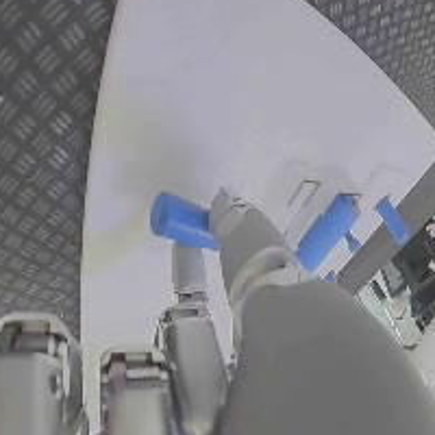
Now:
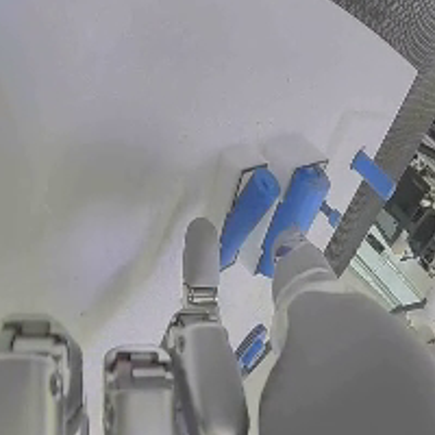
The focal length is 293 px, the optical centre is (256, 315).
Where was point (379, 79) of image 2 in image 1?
[408, 141]
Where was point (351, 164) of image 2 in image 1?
[376, 206]
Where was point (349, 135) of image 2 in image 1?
[380, 182]
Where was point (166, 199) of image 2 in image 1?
[248, 181]
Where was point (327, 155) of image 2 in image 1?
[361, 191]
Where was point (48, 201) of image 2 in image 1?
[182, 148]
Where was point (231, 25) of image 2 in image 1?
[323, 79]
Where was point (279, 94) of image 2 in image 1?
[338, 135]
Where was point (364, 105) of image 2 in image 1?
[396, 161]
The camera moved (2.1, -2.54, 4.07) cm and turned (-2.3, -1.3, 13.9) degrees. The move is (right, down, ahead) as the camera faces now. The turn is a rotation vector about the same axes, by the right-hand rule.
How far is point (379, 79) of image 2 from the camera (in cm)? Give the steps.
In image 1: (408, 141)
Lens distortion: too large to triangulate
Depth ≈ 19.1 cm
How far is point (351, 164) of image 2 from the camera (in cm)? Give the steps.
In image 1: (376, 206)
Lens distortion: too large to triangulate
Depth ≈ 24.2 cm
